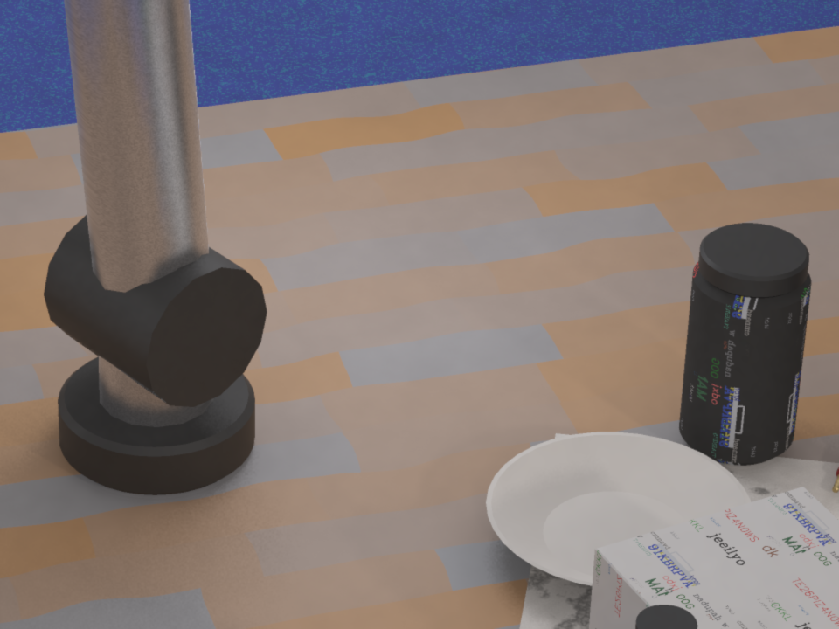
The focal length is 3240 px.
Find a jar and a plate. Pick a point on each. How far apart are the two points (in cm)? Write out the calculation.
Jar: pixel (745, 343), depth: about 192.2 cm
Plate: pixel (601, 496), depth: about 193.7 cm
Gap in the image plane: about 12.4 cm
Depth gap = 193.7 - 192.2 = 1.5 cm
Distance = sqrt(gap in the image plane^2 + depth gap^2) = sqrt(12.4^2 + 1.5^2) = 12.5 cm
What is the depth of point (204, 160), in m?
2.273
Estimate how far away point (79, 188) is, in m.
2.235
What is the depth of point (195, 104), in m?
1.838
